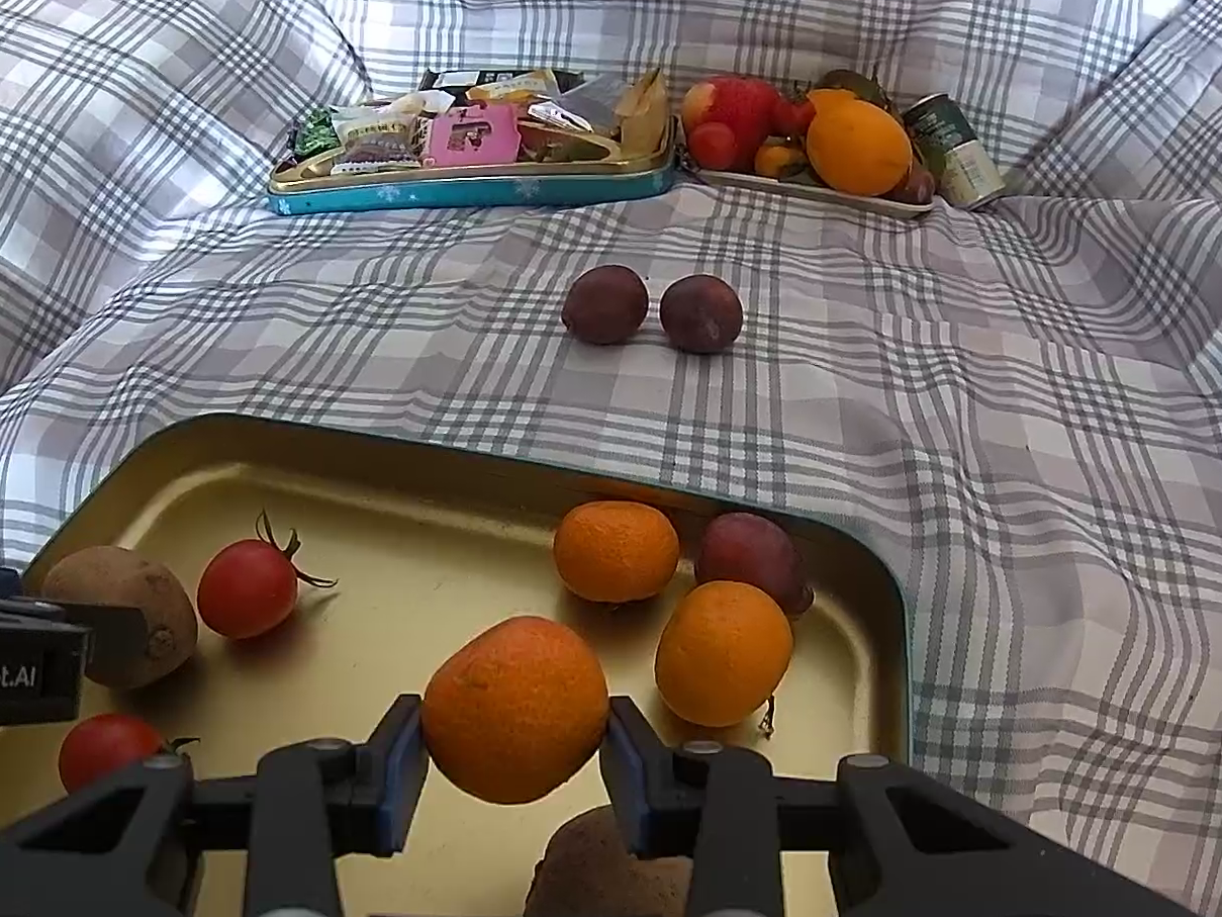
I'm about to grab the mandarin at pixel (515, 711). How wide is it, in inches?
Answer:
My estimate is 1.3 in.
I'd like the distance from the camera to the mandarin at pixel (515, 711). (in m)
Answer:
Its depth is about 0.121 m.
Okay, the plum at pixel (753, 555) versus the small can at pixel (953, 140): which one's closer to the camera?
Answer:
Going with the plum.
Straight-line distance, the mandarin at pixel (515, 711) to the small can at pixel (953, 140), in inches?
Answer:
Roughly 22.9 in.
